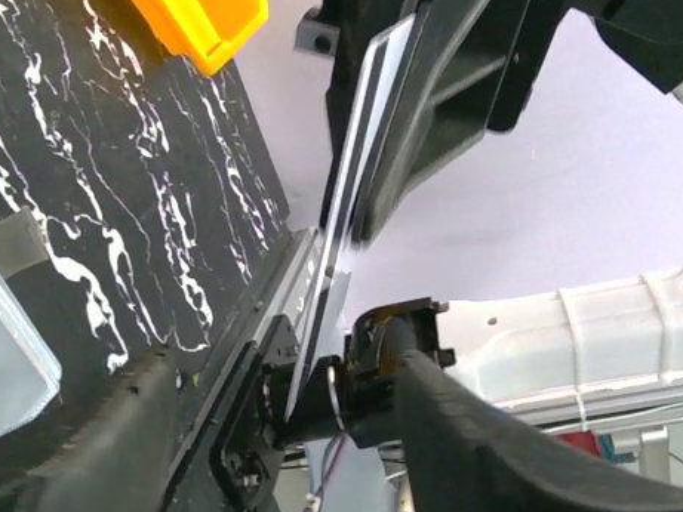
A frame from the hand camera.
Does the surface at (585, 67) sit beyond the 1000 millimetres mark from the camera? True or false?
false
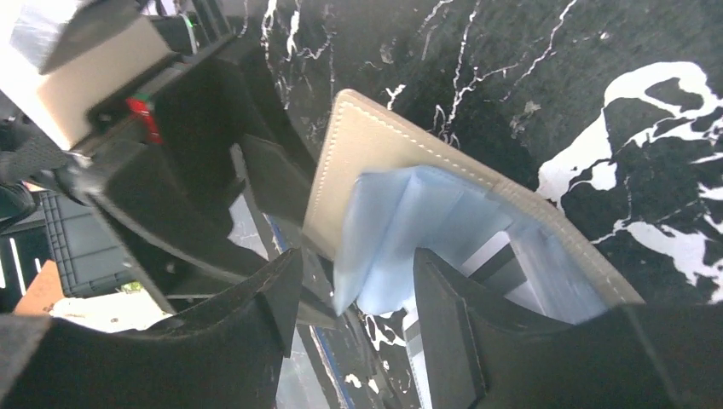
Does the surface at (701, 193) sit beyond the 200 millimetres mark from the camera? True or false?
false
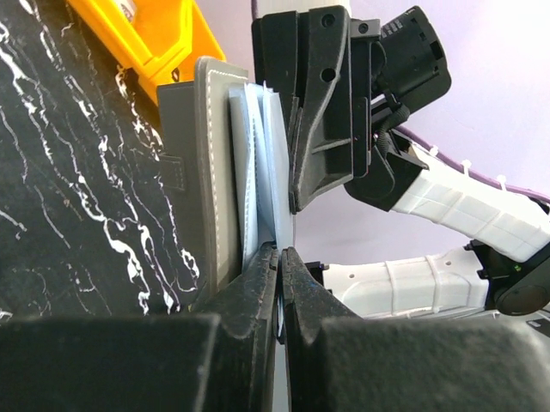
Does the surface at (155, 49) sit beyond the 330 millimetres mark from the camera? True or false?
true
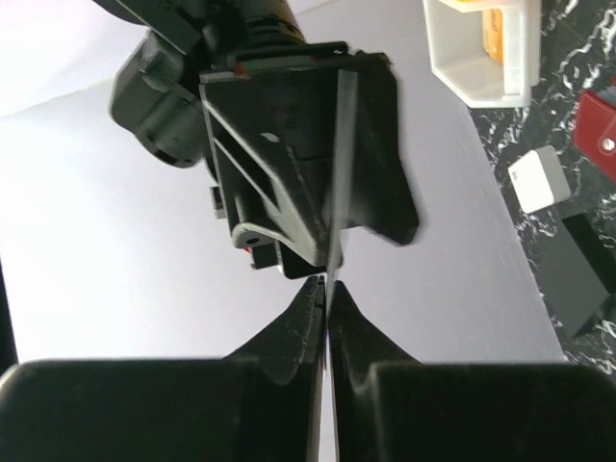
Does the surface at (407, 165) sit beyond the 400 millimetres mark from the camera? True or false?
true
